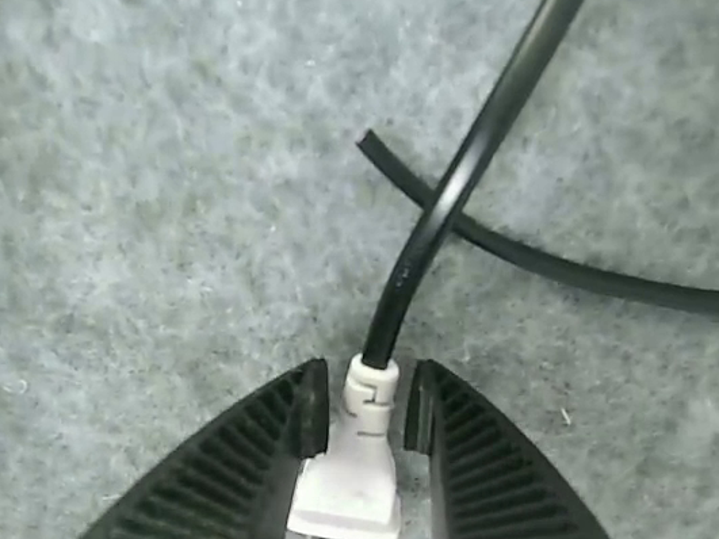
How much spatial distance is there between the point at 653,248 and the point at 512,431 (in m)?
0.048

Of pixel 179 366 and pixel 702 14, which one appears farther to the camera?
pixel 179 366

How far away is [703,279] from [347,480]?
0.269 feet

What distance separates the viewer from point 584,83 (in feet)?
0.363

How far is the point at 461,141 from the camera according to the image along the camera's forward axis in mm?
114

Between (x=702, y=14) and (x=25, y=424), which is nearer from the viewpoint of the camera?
(x=702, y=14)

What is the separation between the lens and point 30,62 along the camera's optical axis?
0.112m

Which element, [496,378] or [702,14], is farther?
[496,378]

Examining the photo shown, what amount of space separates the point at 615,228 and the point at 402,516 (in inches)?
3.09

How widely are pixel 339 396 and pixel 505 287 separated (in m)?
0.041

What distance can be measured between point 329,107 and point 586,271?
59 mm

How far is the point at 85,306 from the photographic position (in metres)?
0.125

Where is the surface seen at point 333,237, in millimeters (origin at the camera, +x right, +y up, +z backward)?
(-5, 6, -120)

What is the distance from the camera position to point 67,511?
5.47 inches

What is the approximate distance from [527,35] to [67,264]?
0.097m

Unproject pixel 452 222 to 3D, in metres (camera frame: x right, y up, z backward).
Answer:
(0.017, 0.009, -0.112)

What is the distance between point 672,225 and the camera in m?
0.118

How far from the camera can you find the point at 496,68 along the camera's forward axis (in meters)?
0.110

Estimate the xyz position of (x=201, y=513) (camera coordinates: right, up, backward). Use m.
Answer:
(-0.022, -0.034, -0.086)

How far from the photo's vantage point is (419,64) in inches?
4.35

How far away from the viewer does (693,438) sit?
13.1 cm
